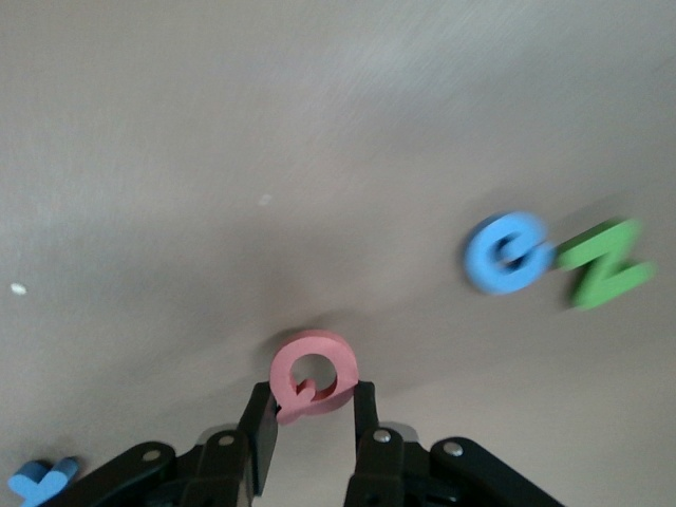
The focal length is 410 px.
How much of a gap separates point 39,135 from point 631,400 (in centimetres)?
27.5

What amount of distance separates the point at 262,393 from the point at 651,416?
0.188m

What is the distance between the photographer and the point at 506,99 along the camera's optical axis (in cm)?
15.7

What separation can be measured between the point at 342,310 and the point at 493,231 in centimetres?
6.8

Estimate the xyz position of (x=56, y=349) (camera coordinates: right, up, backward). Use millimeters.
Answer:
(-113, -38, -162)

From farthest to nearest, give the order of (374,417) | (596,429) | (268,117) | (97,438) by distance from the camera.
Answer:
(596,429)
(97,438)
(268,117)
(374,417)

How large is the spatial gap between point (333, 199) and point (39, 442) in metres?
0.159

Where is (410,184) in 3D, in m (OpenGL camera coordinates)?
(0.027, 0.028, -0.160)

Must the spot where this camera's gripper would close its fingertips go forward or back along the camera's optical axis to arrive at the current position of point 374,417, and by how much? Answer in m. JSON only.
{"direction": "back", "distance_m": 0.034}

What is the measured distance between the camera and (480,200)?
0.164 m

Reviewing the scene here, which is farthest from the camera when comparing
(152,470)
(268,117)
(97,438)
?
(97,438)

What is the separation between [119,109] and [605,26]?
0.183 m

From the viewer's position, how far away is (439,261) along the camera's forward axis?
169 millimetres

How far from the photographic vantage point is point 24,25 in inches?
5.38

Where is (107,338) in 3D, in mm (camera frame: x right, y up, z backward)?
(-94, -33, -163)

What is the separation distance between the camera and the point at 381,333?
6.82 inches

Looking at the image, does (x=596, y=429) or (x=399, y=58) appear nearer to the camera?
(x=399, y=58)

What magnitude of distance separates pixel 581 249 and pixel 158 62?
176 millimetres

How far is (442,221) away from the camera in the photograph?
0.165 metres

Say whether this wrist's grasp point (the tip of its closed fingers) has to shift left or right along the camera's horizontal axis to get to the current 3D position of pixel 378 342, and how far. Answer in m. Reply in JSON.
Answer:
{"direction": "right", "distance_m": 0.027}

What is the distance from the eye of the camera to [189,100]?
14.6cm

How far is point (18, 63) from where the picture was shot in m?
0.139

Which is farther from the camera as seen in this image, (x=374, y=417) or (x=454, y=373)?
(x=454, y=373)

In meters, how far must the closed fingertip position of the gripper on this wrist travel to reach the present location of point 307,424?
0.022

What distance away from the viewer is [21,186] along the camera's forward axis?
0.147 meters

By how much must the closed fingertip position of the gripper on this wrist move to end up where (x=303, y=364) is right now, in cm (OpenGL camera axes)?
(-0.4, 1.4, -0.5)

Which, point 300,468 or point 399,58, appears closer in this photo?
point 399,58
